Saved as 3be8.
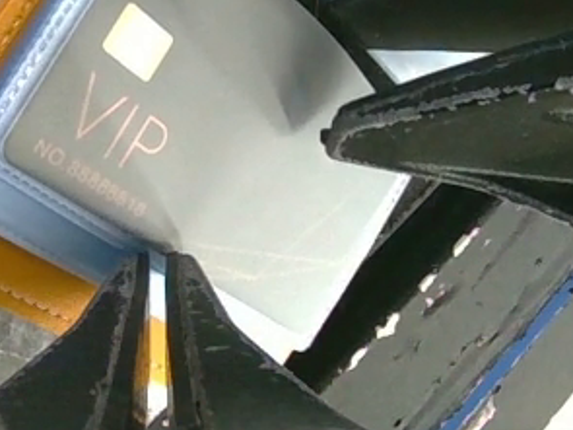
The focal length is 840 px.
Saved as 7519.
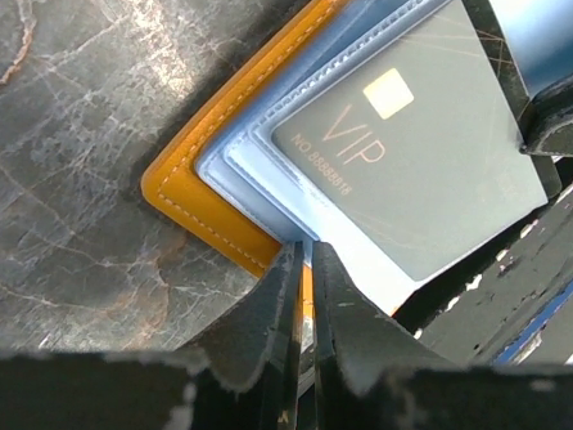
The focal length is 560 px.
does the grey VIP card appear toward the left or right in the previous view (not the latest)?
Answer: Left.
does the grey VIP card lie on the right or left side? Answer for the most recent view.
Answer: Right.
